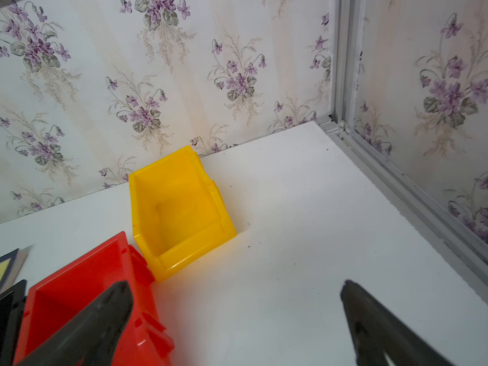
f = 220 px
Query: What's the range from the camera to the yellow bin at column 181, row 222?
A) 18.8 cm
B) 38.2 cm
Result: B
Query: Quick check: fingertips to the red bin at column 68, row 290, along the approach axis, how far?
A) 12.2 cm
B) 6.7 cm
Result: A
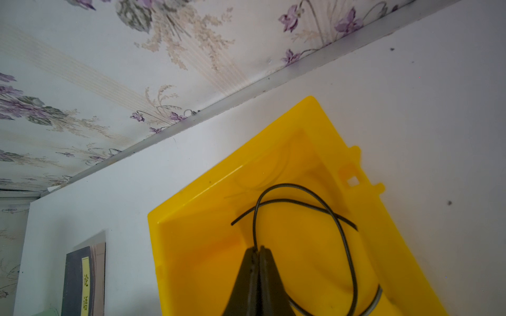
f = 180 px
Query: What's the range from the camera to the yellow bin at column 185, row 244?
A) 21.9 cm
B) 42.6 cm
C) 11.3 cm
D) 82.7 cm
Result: C
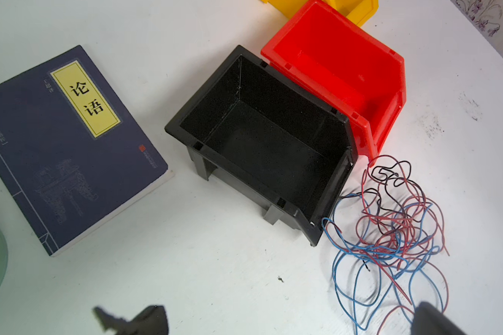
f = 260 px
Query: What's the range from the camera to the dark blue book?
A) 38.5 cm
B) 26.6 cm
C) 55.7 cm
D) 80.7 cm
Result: B
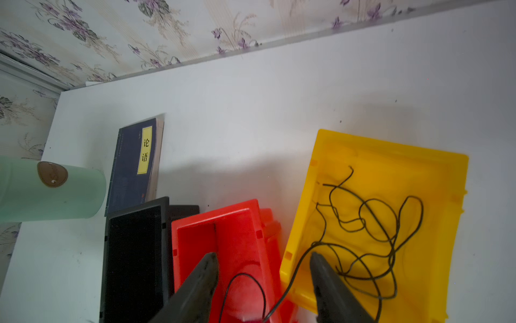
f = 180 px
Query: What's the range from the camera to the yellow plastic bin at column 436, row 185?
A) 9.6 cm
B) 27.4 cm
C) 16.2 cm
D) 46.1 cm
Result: C
